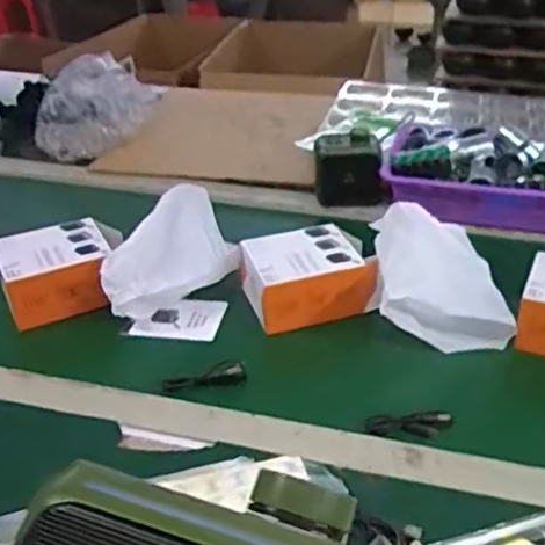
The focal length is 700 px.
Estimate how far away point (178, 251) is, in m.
0.736
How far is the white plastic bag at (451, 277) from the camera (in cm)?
76.1
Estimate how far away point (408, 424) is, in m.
0.606
